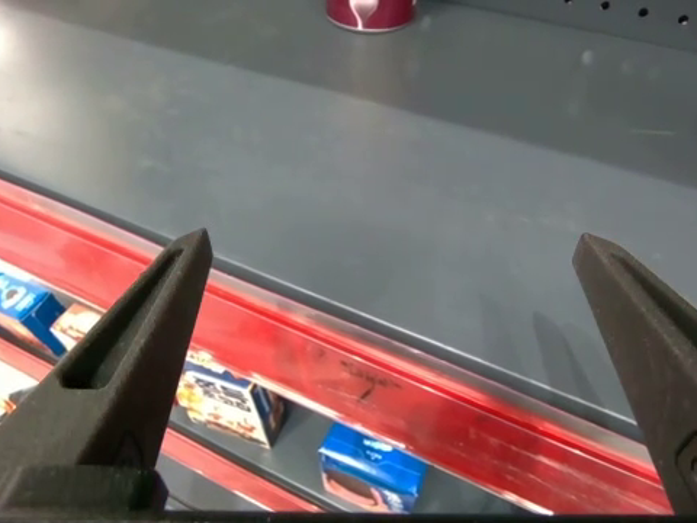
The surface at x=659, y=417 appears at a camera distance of 8.8 cm.
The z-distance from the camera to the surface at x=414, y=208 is 23.6 cm.
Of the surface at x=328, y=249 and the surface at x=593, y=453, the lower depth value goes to the surface at x=593, y=453.
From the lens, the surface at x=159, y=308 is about 9.5 cm away.
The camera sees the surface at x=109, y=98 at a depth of 30.3 cm.
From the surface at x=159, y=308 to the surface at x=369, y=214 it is 15.0 cm.
